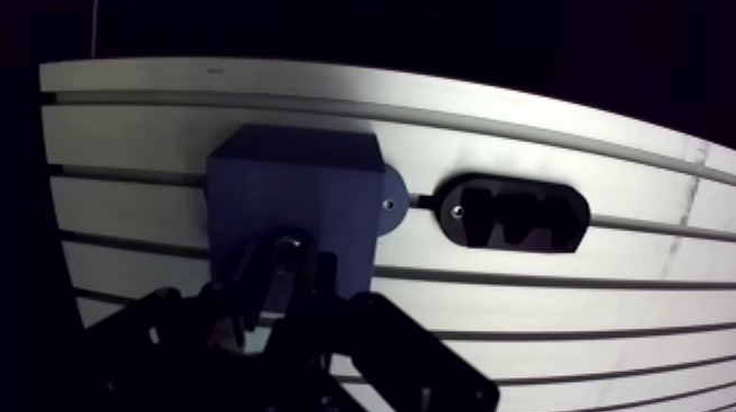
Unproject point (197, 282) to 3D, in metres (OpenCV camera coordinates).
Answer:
(-0.116, 0.051, 0.271)

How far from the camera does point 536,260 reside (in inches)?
10.74

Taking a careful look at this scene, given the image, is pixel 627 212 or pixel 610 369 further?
pixel 610 369

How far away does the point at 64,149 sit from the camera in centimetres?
23.0

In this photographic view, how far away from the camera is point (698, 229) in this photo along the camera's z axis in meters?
0.28

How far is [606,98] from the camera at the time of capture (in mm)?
231

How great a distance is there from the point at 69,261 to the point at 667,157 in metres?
0.44

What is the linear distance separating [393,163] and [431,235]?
0.05 m

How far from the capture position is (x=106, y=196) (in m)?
0.24

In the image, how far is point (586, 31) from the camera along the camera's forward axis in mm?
216

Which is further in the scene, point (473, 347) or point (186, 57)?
point (473, 347)

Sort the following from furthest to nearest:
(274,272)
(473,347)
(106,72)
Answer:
(473,347)
(106,72)
(274,272)

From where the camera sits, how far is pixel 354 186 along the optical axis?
0.585ft

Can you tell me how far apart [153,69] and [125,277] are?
0.15m

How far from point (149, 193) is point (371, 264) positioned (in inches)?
6.03

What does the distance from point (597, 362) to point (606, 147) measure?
0.19 meters

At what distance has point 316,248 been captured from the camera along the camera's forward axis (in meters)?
0.19

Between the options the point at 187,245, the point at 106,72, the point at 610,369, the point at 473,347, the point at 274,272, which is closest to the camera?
the point at 274,272

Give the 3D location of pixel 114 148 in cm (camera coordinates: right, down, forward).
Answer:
(-15.9, -3.7, 23.2)

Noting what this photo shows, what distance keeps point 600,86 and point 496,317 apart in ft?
0.57

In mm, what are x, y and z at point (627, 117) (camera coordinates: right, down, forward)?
(168, -58, 236)

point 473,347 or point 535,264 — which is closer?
point 535,264

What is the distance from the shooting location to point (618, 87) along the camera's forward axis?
22.9 cm
